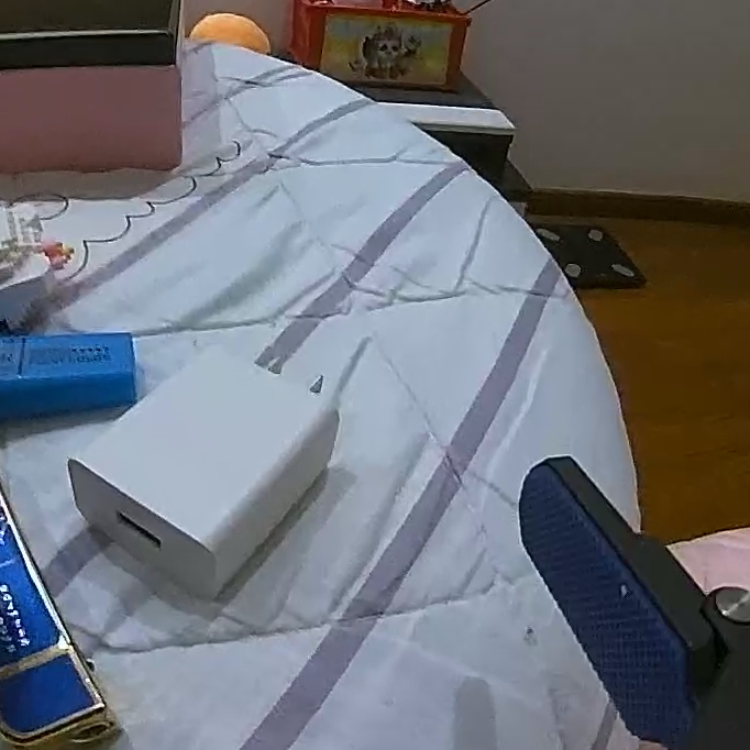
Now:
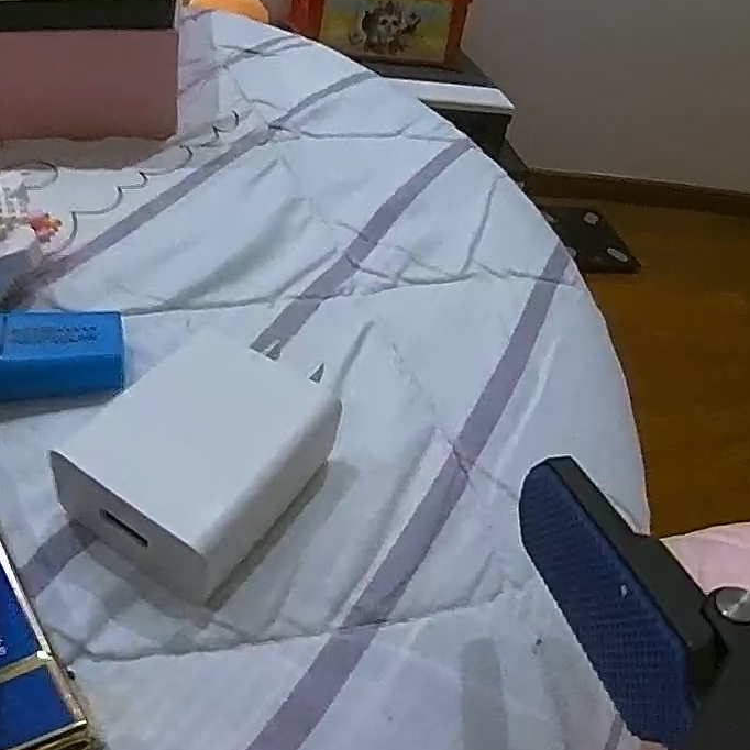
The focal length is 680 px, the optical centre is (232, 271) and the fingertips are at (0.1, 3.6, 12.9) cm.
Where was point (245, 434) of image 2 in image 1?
[248, 442]
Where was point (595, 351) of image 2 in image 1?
[585, 360]
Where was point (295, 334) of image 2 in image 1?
[295, 351]
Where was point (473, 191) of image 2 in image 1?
[466, 212]
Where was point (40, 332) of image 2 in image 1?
[55, 353]
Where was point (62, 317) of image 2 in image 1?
[76, 338]
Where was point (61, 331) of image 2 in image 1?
[75, 351]
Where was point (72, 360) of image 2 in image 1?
[86, 378]
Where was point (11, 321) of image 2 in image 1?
[29, 343]
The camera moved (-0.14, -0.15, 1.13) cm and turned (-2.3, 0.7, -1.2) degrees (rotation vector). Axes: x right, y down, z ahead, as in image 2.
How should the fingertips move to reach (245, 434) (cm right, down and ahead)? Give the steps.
In image 1: (248, 442)
Lens distortion: small
Corrected for the turn = (248, 442) rotated by (2.3, -0.7, 1.2) degrees = (236, 413)
Shift in y = 413 - 434 = -21 px
Pixels from centre = 413 - 271 = 142 px
Depth = (focal length * move down - pixels from centre * move ahead) / shift = (680 * (-0.15) - 142 * 1.13) / (-21) = (-102 - 160.46) / (-21) = -262.46 / (-21) = 12.5 cm
Right of the camera = (x - centre x) * depth / focal length = (245 - 232) * 12.5 / 680 = 0.2 cm
Down from the camera = (y - centre y) * depth / focal length = (434 - 271) * 12.5 / 680 = 3.0 cm
From the fingertips = (right, down, depth) - fingertips = (0.2, 3.0, 12.5) - (0.1, 3.6, 12.9) = (0.1, -0.6, -0.4) cm
Between the fingers? yes
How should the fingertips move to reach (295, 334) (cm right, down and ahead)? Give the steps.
In image 1: (295, 351)
Lens distortion: too large to triangulate
Depth ≈ 17.8 cm
Right of the camera = (x - centre x) * depth / focal length = (295 - 232) * 17.8 / 680 = 1.6 cm
Down from the camera = (y - centre y) * depth / focal length = (334 - 271) * 17.8 / 680 = 1.6 cm
From the fingertips = (right, down, depth) - fingertips = (1.6, 1.6, 17.8) - (0.1, 3.6, 12.9) = (1.5, -2.0, 4.9) cm
Between the fingers? no
